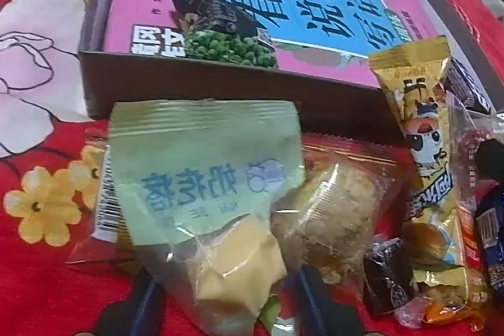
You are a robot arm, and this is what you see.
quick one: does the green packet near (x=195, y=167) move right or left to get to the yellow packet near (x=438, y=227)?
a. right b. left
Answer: a. right
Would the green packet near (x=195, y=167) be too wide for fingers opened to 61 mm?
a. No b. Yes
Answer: a. No
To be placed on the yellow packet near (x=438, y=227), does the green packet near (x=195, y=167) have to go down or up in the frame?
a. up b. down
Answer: b. down
